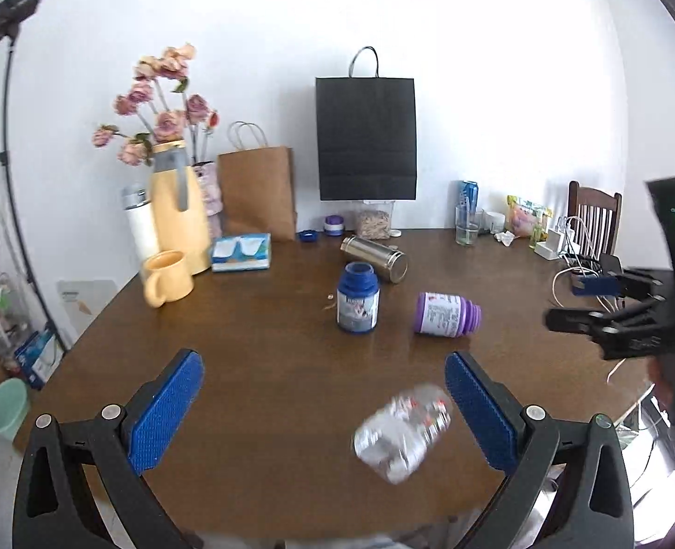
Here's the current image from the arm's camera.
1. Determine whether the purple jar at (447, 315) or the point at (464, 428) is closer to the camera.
point at (464, 428)
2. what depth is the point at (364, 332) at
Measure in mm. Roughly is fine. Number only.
433
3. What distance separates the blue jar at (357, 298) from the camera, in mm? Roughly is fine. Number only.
404
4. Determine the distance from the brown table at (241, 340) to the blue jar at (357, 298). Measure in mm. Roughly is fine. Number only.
188
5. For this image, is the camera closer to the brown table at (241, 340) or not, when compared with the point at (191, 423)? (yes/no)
No.
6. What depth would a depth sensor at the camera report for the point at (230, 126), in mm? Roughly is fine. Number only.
699
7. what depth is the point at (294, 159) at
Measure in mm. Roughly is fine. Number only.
767
